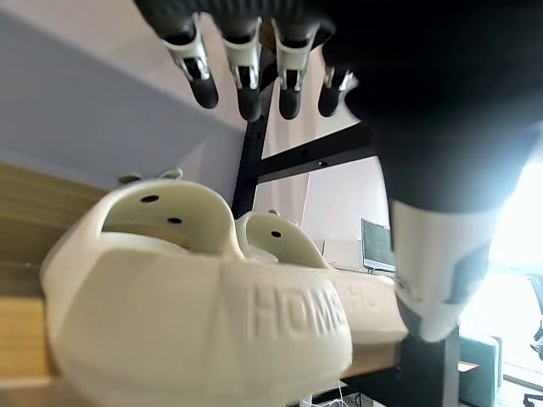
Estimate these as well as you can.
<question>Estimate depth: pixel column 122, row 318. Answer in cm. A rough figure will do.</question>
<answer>Looks like 6 centimetres.</answer>
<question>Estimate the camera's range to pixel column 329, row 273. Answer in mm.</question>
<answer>101 millimetres.</answer>
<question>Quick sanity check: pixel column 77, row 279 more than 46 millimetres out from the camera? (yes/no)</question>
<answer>Yes.</answer>
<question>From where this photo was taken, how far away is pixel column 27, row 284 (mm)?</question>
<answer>Somewhere near 143 millimetres.</answer>
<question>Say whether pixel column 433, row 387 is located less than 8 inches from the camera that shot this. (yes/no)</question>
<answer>Yes.</answer>
